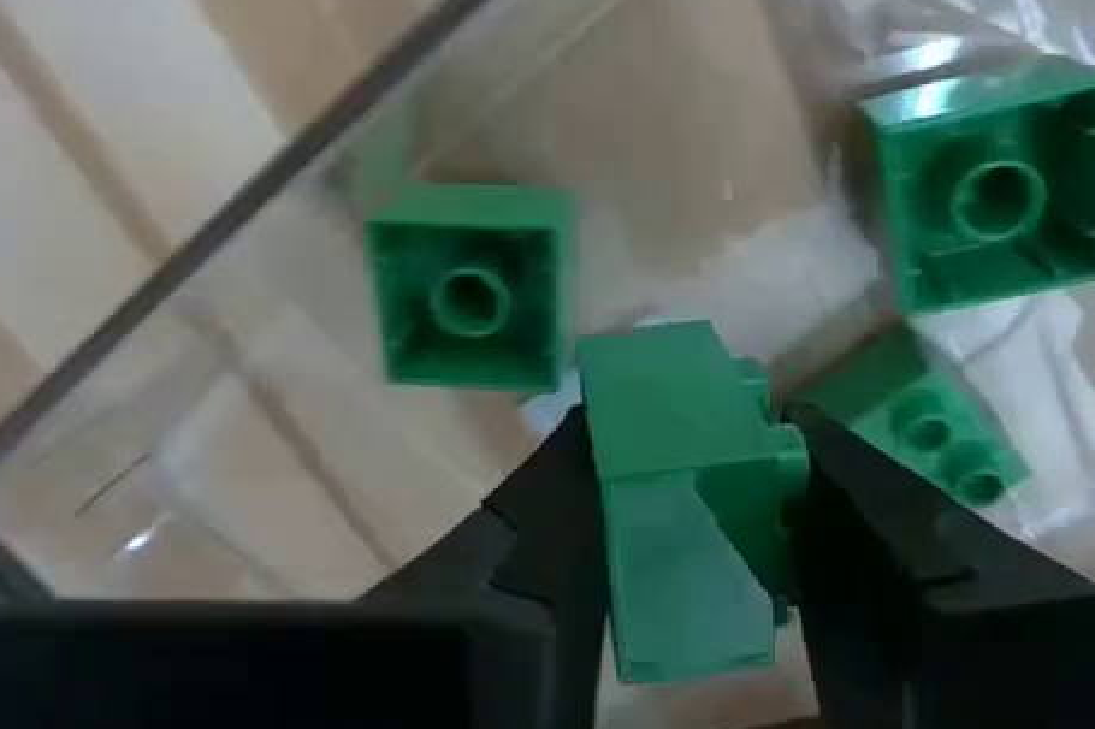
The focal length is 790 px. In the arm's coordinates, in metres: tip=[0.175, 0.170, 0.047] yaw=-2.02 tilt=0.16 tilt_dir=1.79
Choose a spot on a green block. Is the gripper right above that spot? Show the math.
Green block: at (672, 506)
Where the gripper would land: (678, 443)
Gap right in the picture ≈ 0.000 m
Gap up in the picture ≈ 0.008 m (as if seen from straight overhead; perspective puts the point's pixel below the landing spot)
Picture right, in the arm's axes = (cos(yaw), sin(yaw)) = (cos(-2.02), sin(-2.02)) = (-0.434, -0.901)
Picture up, in the arm's axes = (-sin(yaw), cos(yaw)) = (0.901, -0.434)
Move = gap right · picture right + gap up · picture up = 0.000 · (-0.434, -0.901) + 0.008 · (0.901, -0.434) = (0.007, -0.003) m
Goal = tip + move = (0.175, 0.170) + (0.007, -0.003) = (0.182, 0.167) m
Distance to move = √(0.007² + (-0.003)²) = 0.008 m
Lined up (within 0.02 m)? 0.008 < 0.02, so yes
